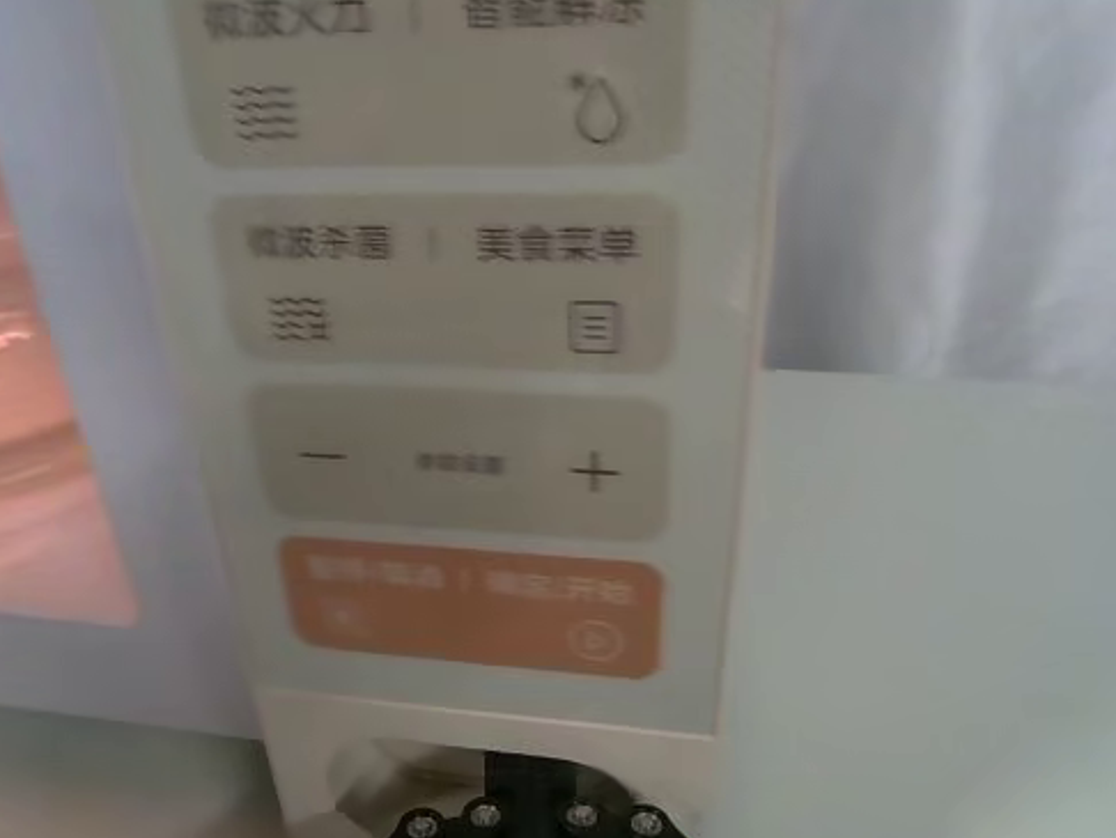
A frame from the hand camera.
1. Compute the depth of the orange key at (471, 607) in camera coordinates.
137 mm
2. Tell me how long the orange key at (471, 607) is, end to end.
58 mm
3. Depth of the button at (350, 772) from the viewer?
164 mm
